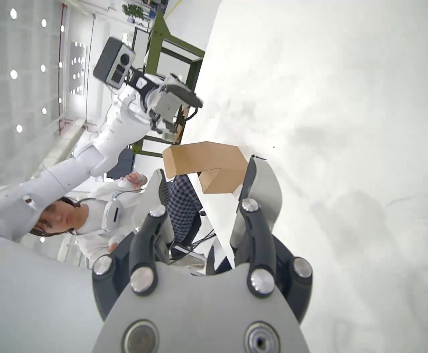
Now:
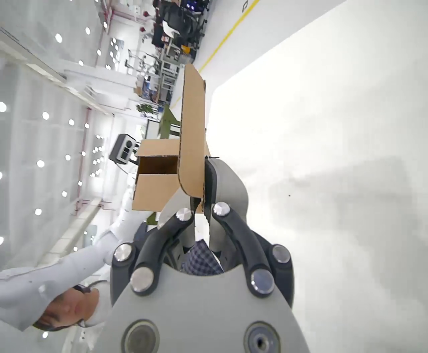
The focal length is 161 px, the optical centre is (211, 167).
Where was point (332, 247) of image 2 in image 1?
[300, 201]
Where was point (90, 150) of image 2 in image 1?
[67, 60]
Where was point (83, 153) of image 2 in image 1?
[60, 64]
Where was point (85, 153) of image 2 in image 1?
[62, 64]
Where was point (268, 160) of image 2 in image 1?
[265, 106]
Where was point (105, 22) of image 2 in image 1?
out of view
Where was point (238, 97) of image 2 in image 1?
[249, 16]
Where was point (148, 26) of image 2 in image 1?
out of view
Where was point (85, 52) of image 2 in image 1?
out of view
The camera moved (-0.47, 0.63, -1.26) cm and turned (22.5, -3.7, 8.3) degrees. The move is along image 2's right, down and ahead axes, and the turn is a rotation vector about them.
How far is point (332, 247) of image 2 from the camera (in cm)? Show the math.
In image 1: (300, 201)
Lens distortion: too large to triangulate
Depth by eye ~ 20.6 cm
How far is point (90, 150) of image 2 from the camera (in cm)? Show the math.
In image 1: (67, 60)
Lens distortion: too large to triangulate
Depth by eye ~ 557.4 cm
